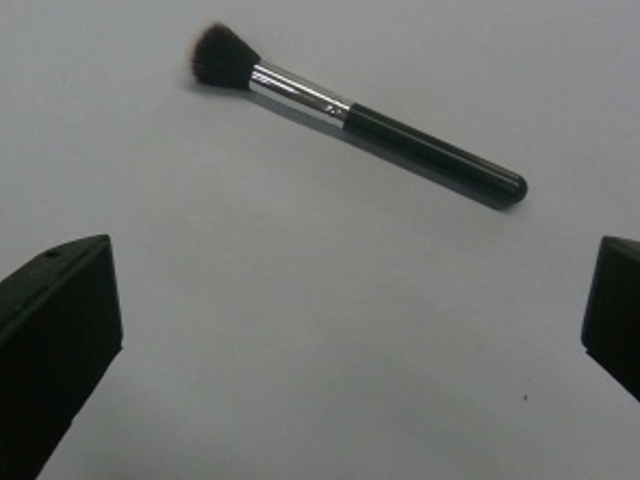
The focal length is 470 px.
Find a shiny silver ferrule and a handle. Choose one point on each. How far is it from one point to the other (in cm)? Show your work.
Shiny silver ferrule: at (276, 83), depth ≈ 20.2 cm
Handle: at (428, 153), depth ≈ 18.4 cm
Gap across the image ≈ 6.9 cm
Depth gap = 20.2 − 18.4 = 1.8 cm
Total distance = √(gap across the image² + depth gap²) = √(6.9² + 1.8²) = 7.1 cm
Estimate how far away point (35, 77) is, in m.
0.221
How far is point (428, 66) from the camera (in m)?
0.212
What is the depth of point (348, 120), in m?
0.192
